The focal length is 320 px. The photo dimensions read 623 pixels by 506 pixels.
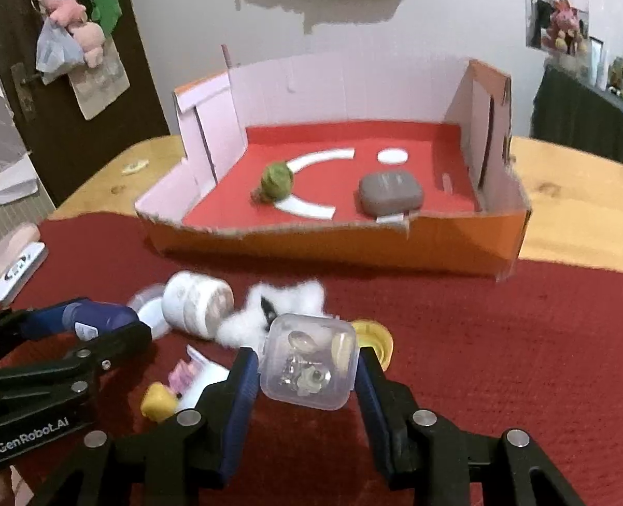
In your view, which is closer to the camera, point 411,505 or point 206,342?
point 411,505

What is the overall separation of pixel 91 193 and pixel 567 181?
2.146 feet

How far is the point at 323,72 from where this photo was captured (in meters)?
0.310

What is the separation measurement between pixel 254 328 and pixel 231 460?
4.07 inches

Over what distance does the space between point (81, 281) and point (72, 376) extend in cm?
19.5

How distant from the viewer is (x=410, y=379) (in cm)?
14.4

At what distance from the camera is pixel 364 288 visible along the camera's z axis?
0.630 ft

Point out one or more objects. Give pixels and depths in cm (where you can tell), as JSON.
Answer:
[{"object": "small clear plastic box", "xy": [307, 362]}, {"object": "small yellow toy", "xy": [159, 401], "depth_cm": 13.5}]

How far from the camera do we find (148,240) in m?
0.270

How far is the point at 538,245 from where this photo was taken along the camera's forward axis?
20.5cm

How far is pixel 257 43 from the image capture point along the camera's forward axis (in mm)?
1142

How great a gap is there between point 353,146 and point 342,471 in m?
0.315

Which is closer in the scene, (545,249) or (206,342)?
(206,342)

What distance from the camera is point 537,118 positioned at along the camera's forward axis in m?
0.988

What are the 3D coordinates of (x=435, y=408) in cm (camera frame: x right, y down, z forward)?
(6.0, 7.3, 13.0)

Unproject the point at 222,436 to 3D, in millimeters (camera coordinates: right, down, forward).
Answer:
(-22, 45, 67)

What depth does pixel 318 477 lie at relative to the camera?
11.4 centimetres

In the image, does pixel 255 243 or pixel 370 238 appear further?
pixel 255 243
